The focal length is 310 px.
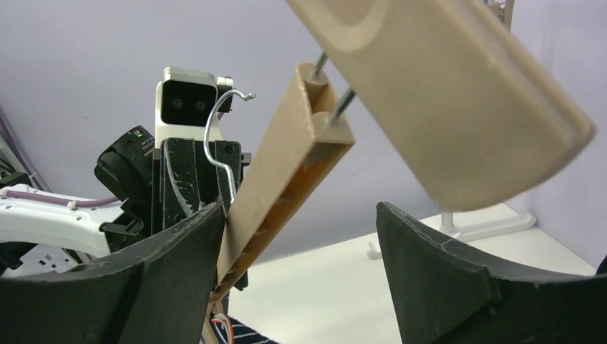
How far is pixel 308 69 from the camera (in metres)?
0.085

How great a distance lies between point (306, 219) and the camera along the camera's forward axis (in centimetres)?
81.6

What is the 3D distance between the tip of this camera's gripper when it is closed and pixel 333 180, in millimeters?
635

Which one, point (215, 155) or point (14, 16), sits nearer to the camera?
point (215, 155)

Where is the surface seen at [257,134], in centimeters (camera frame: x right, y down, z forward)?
(-10.1, -8.8, 70.2)

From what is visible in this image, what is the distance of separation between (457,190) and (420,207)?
34.08 inches

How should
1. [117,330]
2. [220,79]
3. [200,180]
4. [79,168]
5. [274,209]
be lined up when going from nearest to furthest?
[117,330] < [274,209] < [200,180] < [220,79] < [79,168]

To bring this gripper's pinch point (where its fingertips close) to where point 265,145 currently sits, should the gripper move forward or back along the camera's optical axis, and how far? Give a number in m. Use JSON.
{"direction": "back", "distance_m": 0.046}

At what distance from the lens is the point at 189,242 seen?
0.102 meters

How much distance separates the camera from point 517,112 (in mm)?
39

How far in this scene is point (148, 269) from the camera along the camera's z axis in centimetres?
7.6

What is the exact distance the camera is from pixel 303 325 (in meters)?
0.593

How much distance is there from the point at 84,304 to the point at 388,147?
0.757 meters

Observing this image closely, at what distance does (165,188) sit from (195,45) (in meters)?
0.480

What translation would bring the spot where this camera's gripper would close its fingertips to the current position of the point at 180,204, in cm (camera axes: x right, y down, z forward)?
(-8.1, 0.5, 6.2)

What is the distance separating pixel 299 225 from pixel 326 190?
0.396 feet

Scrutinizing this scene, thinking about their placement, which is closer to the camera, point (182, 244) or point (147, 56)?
point (182, 244)

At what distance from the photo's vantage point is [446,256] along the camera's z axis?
81mm

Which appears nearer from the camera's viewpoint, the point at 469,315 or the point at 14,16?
the point at 469,315

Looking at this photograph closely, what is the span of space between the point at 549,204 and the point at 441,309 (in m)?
0.714

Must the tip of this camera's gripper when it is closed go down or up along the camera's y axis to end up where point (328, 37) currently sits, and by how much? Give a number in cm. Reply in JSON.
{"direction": "up", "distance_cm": 4.2}

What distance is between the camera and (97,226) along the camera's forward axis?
34.2 cm

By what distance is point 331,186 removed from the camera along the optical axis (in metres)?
0.786

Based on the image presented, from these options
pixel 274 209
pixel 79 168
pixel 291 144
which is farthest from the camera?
pixel 79 168

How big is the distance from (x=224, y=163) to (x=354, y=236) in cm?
66.8

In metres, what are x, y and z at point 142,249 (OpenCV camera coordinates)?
(-0.046, 0.022, 0.089)

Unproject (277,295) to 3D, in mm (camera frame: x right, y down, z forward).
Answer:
(-54, 267, 675)
